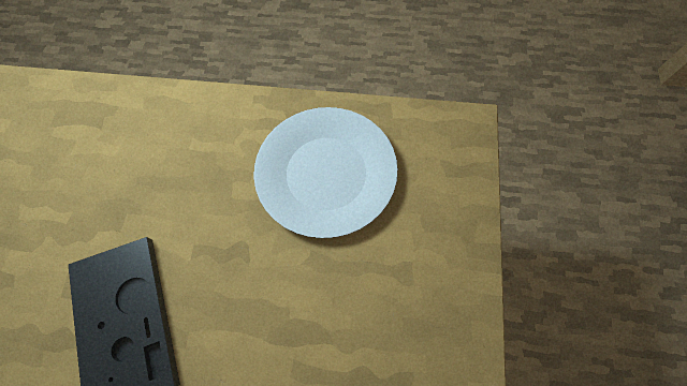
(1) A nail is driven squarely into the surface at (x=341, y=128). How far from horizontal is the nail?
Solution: approx. 69°
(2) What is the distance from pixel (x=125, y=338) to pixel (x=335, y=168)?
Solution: approx. 15 inches
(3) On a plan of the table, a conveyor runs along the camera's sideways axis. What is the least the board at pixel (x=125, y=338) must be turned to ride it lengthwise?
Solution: approx. 70°
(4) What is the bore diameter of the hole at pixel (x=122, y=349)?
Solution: approx. 1 inch
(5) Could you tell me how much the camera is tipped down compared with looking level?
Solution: approx. 68°
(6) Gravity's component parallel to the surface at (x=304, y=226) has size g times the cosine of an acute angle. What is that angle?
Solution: approx. 69°
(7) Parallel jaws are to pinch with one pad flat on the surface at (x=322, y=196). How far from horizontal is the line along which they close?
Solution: approx. 90°
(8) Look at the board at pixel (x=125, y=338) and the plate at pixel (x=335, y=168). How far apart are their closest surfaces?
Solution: approx. 7 inches
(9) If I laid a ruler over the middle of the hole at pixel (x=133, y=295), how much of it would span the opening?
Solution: approx. 2 inches
